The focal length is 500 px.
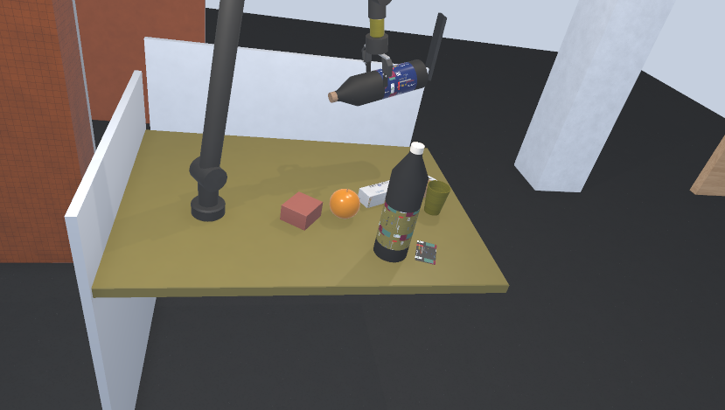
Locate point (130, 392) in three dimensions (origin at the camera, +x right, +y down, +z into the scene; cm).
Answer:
(-69.0, 55.9, 148.7)

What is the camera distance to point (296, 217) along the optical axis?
4.249ft

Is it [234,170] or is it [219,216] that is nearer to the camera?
[219,216]

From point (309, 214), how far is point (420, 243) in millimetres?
308

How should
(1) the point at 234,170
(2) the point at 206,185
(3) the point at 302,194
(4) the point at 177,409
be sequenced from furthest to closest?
(4) the point at 177,409 → (1) the point at 234,170 → (3) the point at 302,194 → (2) the point at 206,185

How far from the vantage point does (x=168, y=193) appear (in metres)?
1.334

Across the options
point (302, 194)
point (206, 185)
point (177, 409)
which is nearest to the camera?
point (206, 185)

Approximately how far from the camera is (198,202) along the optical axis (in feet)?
4.133

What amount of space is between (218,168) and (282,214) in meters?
0.209

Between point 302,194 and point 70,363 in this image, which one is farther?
point 70,363

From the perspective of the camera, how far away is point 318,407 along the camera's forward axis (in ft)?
5.492

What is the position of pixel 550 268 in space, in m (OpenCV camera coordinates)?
(0.953, 0.324, 2.541)

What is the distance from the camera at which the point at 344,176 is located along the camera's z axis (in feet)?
5.138

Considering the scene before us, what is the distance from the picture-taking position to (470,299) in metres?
2.248

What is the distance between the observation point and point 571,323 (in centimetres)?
223.0

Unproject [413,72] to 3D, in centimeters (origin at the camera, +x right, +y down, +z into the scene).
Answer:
(15.1, -39.4, 149.5)

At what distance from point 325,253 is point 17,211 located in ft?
4.332

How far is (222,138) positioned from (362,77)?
1.541 ft

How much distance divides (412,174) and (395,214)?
111 millimetres

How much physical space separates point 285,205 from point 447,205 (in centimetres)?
51.3

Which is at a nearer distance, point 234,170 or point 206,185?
point 206,185

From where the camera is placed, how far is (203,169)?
1.197 meters

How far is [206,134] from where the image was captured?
1.158m
